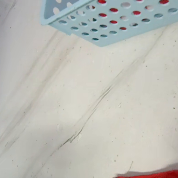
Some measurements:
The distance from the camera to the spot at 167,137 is twenty-one centimetres.
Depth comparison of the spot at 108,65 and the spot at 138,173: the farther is the spot at 108,65.
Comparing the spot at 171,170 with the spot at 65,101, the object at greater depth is the spot at 65,101.
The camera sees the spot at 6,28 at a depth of sixty-five centimetres.
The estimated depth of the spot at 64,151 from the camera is thirty-two centimetres.
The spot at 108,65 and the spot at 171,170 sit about fifteen centimetres from each other.
